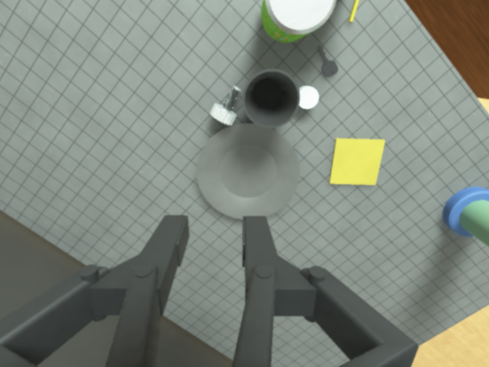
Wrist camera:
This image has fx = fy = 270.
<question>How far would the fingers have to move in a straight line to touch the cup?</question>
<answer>Around 332mm, I'd say.</answer>
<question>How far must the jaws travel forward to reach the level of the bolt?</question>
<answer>Around 306mm forward.</answer>
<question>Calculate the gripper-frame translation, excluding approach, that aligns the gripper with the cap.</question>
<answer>Shift 108mm right and 9mm up.</answer>
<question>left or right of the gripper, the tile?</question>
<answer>Going by the photo, right.</answer>
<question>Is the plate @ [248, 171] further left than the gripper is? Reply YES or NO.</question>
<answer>NO.</answer>
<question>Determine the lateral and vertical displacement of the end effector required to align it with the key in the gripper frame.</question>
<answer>That's 137mm right and 53mm up.</answer>
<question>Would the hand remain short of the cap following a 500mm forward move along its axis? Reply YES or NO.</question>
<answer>NO.</answer>
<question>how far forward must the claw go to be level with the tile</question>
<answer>Estimated 319mm.</answer>
